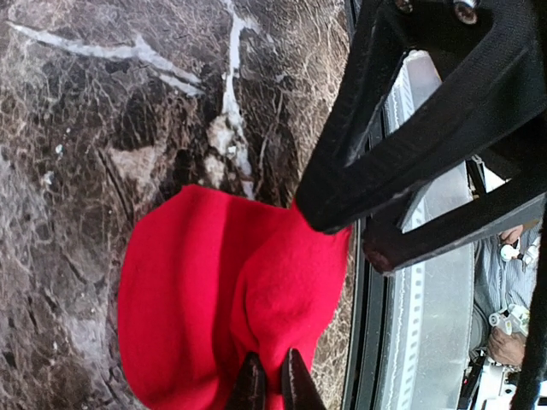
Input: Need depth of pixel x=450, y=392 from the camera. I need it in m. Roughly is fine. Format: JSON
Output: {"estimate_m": 0.35}
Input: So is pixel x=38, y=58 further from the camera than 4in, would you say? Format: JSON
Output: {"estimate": false}
